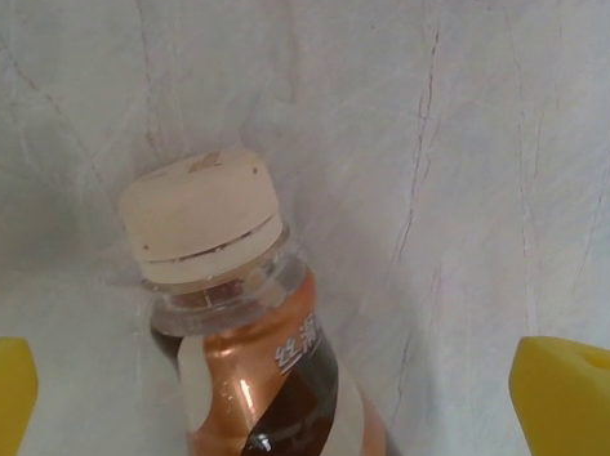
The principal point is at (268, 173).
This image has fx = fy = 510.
Could you estimate how far the amber plastic bottle is from the gripper's fingertips in each direction? Please give signed x, y, z in cm, where the axes are x right, y down, z forward. 0.1, 1.2, 0.6
